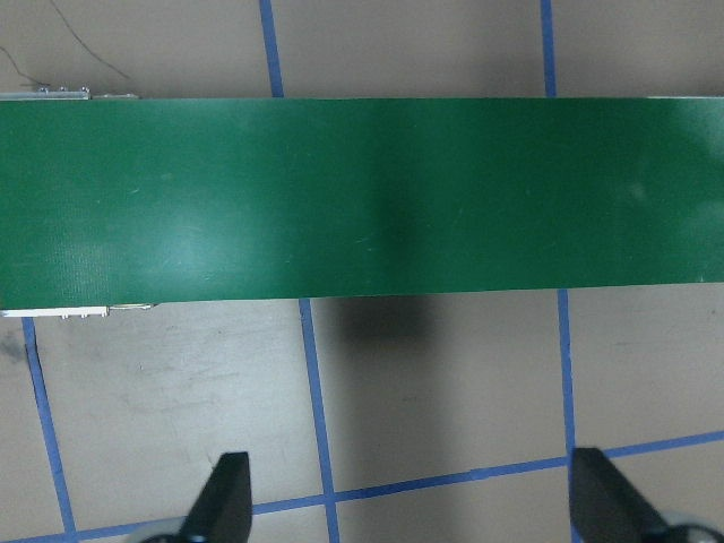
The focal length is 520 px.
How far apart, point to point, are the spot at 600,147 and the spot at 181,298? Report lengths in metres. Just the number. 0.347
Let me check the distance from the spot at 649,268 to the spot at 677,190. Report lengths in metres. Just the number. 0.067
Can you tell me whether the spot at 295,312 or the spot at 181,298 is closer to the camera? spot at 181,298
From this vantage point, how far off is the spot at 649,268? Report lengths in metres. Just the number. 0.431
Can you see whether the spot at 600,147 or the spot at 596,88 is farther from the camera? spot at 596,88
Camera distance of the spot at 677,190? Report lengths in metres. Just the number. 0.424
Checking: how far is the spot at 134,344 from the spot at 295,312? Report lengths in metres. Just the number. 0.146
